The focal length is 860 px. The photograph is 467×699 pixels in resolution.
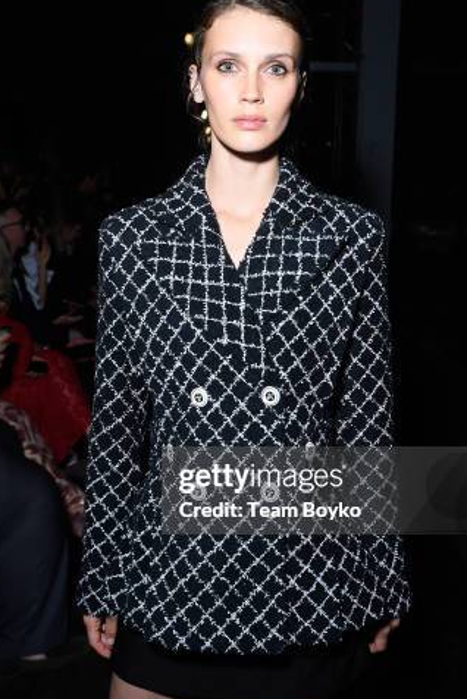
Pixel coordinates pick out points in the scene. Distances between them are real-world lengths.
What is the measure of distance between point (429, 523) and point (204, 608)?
2566 millimetres

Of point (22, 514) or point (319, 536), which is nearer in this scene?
point (319, 536)

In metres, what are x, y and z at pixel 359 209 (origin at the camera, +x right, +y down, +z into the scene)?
(0.22, -0.25, 1.53)

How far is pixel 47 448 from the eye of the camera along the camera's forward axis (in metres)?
3.43

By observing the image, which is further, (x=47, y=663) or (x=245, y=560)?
(x=47, y=663)

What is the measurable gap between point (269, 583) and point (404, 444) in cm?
305

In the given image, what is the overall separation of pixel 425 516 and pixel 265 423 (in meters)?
2.58

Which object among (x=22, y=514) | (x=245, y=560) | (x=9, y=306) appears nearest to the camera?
(x=245, y=560)

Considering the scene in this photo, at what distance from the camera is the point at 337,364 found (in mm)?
1534

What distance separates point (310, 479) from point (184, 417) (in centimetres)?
25

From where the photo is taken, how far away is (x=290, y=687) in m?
1.53

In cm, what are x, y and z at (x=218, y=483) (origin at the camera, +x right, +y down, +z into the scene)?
(-3, 23, 146)

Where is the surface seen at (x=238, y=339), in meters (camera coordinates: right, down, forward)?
(0.01, -0.02, 1.44)

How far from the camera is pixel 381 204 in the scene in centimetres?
381

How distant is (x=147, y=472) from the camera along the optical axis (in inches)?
63.2

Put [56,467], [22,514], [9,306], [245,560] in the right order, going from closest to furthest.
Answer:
[245,560] < [22,514] < [56,467] < [9,306]

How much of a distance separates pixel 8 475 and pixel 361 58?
2259 mm

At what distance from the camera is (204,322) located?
1.45m

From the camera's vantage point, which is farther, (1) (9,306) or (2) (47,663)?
(1) (9,306)

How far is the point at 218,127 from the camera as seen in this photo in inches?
58.4

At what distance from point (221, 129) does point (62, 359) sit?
112 inches

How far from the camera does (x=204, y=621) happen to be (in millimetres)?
1440

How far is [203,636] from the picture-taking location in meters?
1.44
